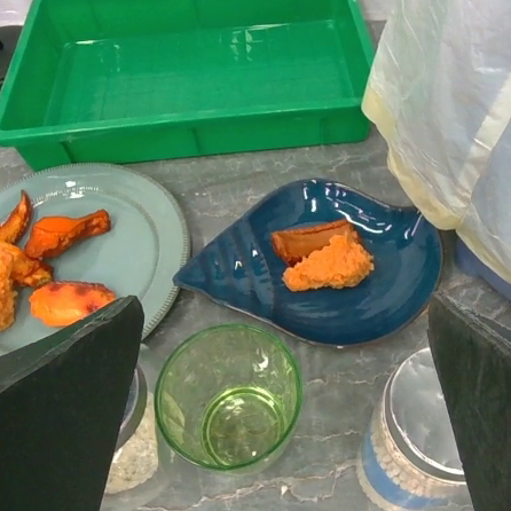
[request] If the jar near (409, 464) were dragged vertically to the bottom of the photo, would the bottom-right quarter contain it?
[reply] Yes
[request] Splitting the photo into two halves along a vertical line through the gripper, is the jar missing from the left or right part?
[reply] Left
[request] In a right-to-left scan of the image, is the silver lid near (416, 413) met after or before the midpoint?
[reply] Before
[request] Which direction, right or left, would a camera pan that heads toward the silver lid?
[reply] Right
